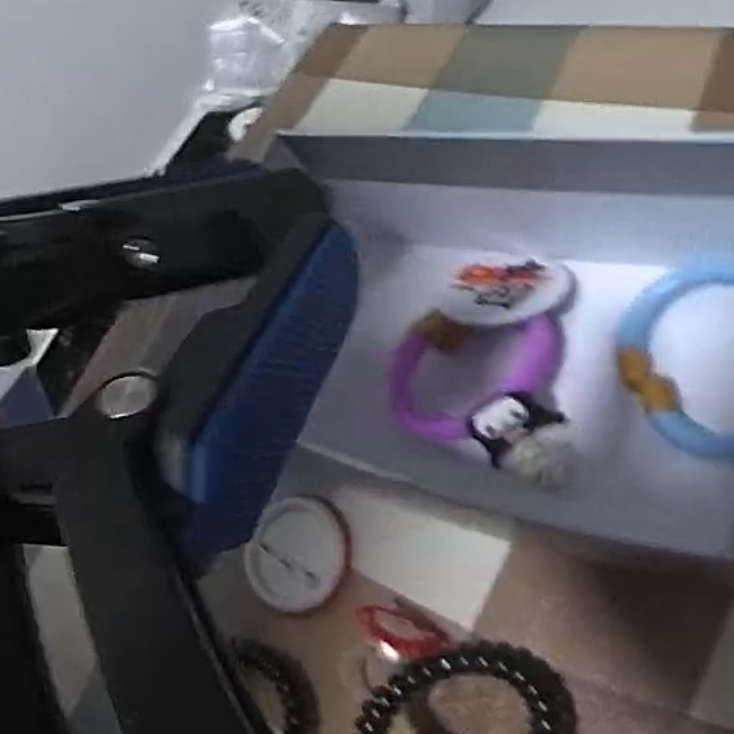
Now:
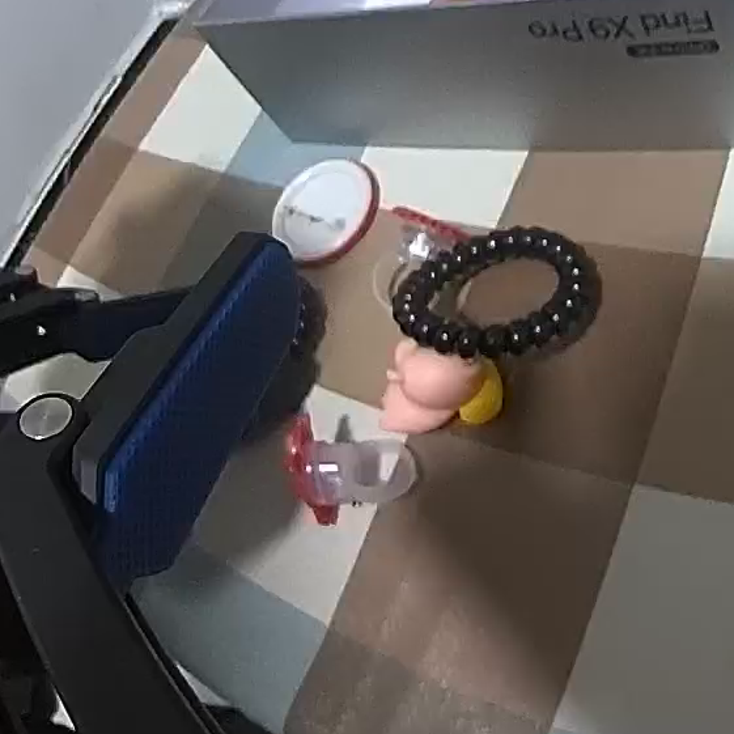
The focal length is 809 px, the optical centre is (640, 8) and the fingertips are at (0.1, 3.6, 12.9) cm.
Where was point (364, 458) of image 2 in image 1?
out of view
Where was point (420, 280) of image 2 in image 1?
[382, 701]
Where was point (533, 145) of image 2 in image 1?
[517, 536]
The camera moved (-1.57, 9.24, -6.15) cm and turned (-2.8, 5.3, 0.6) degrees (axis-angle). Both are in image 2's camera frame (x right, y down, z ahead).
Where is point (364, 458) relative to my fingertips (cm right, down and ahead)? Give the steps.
Same point in image 1: out of view, so can't triangulate
Depth ≈ 18.1 cm
Right of the camera ≈ -7.3 cm
Down from the camera ≈ 11.9 cm
From the fingertips = (right, down, depth) - fingertips = (-7.3, 11.9, 18.1) - (0.1, 3.6, 12.9) = (-7.4, 8.3, 5.2) cm
Is that point where the fingertips would close? no
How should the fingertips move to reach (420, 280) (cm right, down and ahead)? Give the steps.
Same point in image 1: (382, 701)
Lens distortion: too large to triangulate
Depth ≈ 20.0 cm
Right of the camera ≈ -5.8 cm
Down from the camera ≈ 7.2 cm
From the fingertips = (right, down, depth) - fingertips = (-5.8, 7.2, 20.0) - (0.1, 3.6, 12.9) = (-5.9, 3.6, 7.1) cm
Is that point where the fingertips would close? no
